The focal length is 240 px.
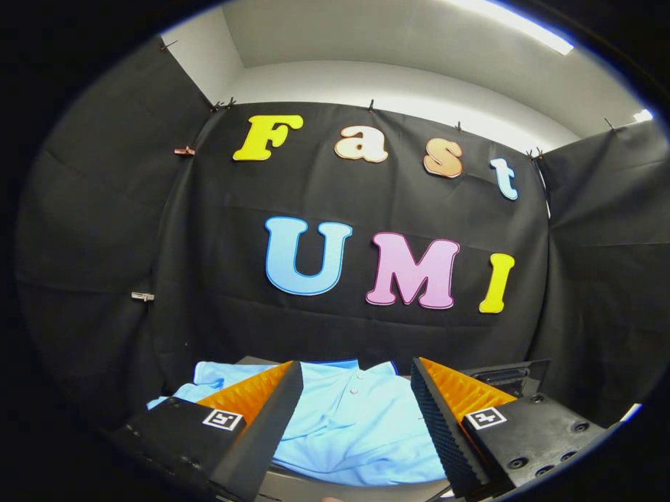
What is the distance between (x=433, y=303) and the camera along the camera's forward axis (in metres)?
0.860

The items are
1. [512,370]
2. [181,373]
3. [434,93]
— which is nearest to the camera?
[512,370]

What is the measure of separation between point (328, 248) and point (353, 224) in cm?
14.6

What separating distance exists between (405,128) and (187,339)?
1504 millimetres

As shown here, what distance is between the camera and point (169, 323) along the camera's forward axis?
80.8 centimetres

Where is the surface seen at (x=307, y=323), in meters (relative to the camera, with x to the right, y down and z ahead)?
(-0.108, 0.312, 0.849)

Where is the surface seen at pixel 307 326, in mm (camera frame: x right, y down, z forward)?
(-108, 325, 848)

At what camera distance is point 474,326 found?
83.9 centimetres

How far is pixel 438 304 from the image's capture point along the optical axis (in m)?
0.858

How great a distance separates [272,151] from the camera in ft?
3.044

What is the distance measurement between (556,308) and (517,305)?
0.255 metres

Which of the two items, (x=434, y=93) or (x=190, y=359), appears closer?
(x=190, y=359)

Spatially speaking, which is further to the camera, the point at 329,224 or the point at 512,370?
the point at 329,224

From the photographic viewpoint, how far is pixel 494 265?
34.40 inches

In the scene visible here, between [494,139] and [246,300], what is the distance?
5.137 ft

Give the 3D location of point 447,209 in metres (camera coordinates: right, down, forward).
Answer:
(0.470, -0.211, 0.913)

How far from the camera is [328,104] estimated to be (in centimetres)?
97.0

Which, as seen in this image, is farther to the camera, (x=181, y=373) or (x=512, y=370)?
(x=181, y=373)

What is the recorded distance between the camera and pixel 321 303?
862 mm

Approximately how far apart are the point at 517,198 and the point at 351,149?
0.881 meters

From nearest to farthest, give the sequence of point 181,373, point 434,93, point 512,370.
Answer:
point 512,370, point 181,373, point 434,93

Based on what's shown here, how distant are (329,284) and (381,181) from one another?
521mm

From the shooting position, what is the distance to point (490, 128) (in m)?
0.983
